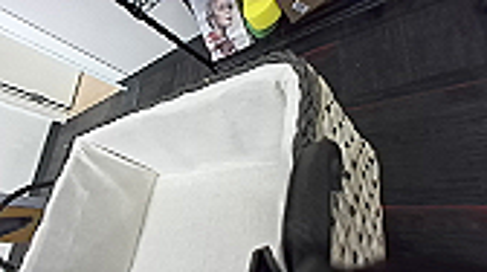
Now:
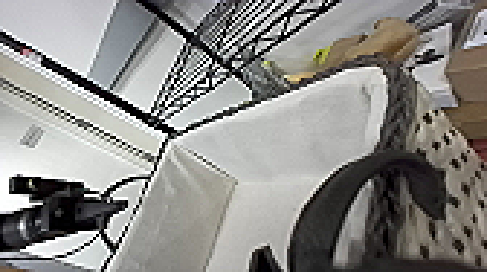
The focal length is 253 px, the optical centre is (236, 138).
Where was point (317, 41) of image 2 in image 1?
out of view
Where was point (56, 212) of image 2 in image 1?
out of view
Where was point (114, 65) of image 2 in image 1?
out of view
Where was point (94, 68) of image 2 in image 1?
out of view
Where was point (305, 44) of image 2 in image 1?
out of view
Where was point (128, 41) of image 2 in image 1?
out of view
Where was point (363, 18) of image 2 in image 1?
out of view
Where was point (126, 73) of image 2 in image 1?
out of view
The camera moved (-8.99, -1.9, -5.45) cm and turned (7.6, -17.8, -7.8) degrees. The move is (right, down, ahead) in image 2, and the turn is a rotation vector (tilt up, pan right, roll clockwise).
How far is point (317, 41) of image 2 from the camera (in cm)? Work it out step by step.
Match in image 1: out of view, so can't triangulate
Depth by eye ≈ 57.3 cm
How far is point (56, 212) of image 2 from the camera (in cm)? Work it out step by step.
Match in image 1: out of view, so can't triangulate
Depth by eye ≈ 32.9 cm
